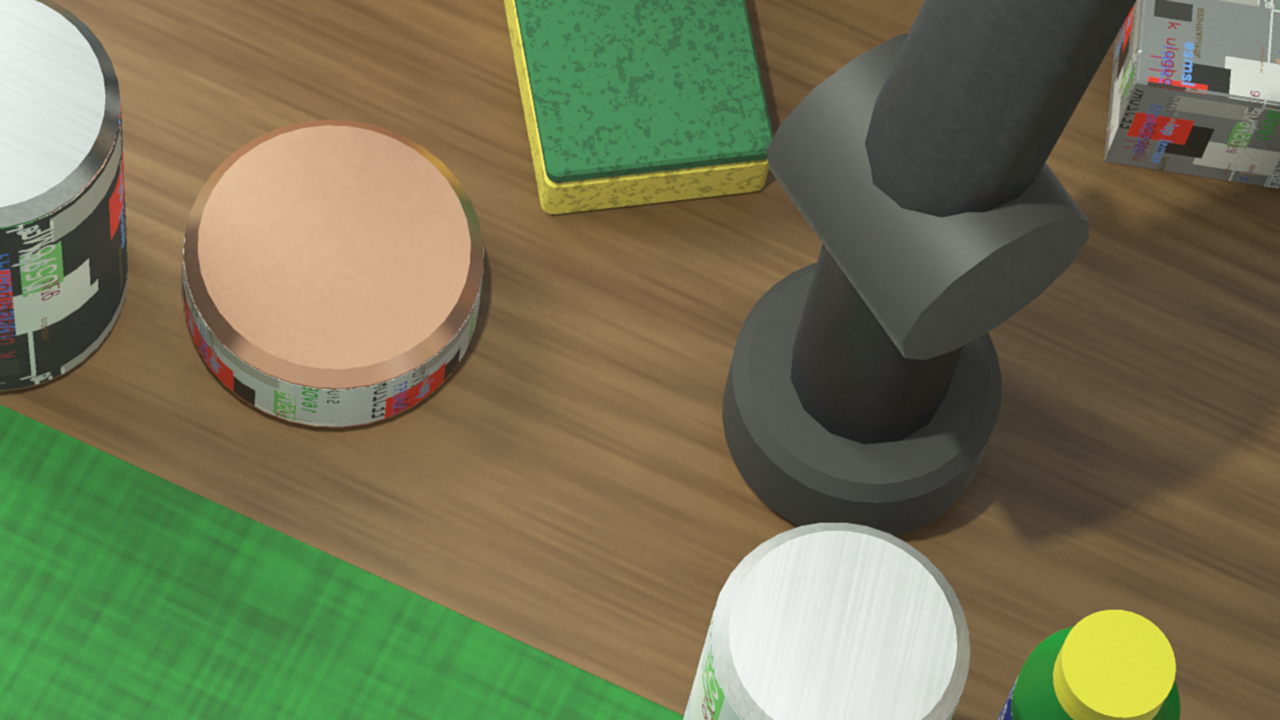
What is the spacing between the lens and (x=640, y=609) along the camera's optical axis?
121.4 cm

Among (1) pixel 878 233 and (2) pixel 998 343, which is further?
(2) pixel 998 343

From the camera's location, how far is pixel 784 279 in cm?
122.7

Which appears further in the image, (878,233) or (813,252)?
(813,252)

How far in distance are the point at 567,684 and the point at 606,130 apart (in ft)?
0.54

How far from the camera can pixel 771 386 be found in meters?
1.21

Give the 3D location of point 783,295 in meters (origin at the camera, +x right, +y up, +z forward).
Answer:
(0.041, 0.018, 1.221)

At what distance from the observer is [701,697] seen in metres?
1.11

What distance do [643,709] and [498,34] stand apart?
21.8 centimetres

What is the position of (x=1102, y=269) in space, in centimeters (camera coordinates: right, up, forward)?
(13.7, 2.7, 127.4)

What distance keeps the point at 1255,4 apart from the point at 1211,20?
0.01 metres

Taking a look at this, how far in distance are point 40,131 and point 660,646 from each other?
0.749 ft

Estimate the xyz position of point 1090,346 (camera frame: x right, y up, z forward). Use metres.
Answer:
(0.132, 0.004, 1.263)

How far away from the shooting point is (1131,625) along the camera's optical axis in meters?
1.13

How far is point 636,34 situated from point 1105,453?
18.4 cm

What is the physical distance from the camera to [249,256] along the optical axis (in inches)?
47.69

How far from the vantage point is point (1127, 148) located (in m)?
1.28

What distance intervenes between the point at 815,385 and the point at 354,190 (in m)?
0.14

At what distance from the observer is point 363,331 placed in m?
1.21

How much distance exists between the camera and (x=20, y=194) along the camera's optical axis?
3.706 ft
